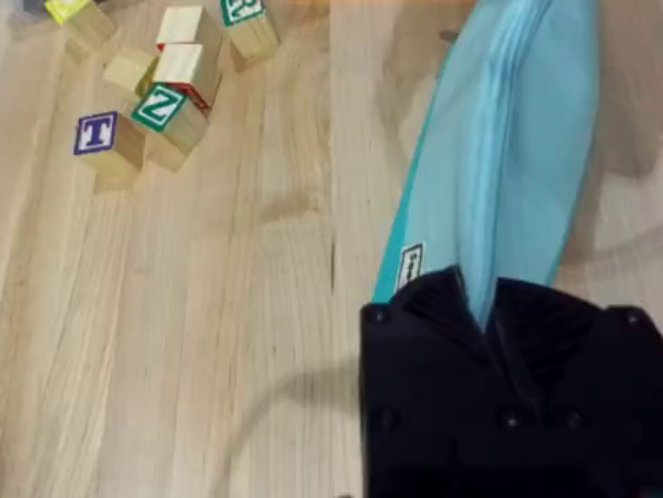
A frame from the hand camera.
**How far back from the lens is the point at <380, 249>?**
29.0 centimetres

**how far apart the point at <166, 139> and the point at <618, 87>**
27.7 centimetres

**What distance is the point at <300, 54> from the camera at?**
35.2 centimetres

